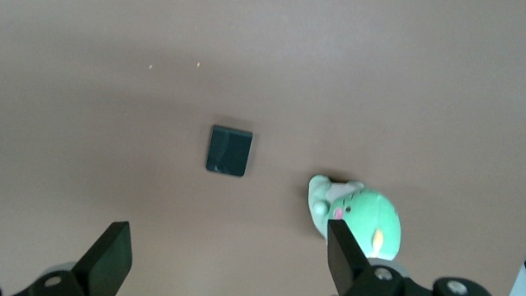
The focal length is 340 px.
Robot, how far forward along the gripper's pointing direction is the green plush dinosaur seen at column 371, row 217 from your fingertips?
0.272 m in the pointing direction.
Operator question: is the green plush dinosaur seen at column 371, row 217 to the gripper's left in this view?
No
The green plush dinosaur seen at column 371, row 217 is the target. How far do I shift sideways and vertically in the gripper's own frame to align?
It's 0.176 m right and 0.126 m down in the gripper's frame.
